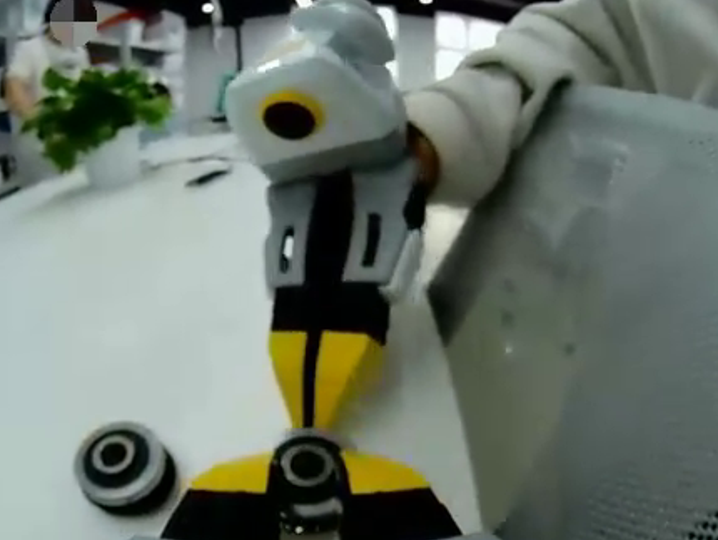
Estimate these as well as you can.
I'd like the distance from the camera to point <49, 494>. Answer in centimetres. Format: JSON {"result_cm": 9}
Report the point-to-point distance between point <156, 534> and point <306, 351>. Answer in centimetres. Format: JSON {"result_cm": 10}
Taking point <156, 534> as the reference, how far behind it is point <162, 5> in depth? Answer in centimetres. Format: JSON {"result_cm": 311}
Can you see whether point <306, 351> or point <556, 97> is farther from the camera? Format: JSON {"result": "point <556, 97>"}
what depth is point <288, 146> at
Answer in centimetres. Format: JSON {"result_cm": 15}
